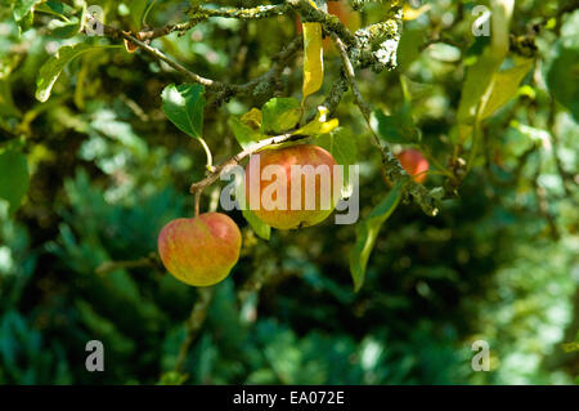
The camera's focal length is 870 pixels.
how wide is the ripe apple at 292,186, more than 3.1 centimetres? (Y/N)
Y
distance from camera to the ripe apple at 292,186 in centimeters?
68.1 centimetres
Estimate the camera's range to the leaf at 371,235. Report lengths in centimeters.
60.8 centimetres
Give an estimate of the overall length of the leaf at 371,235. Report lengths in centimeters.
8.2 centimetres
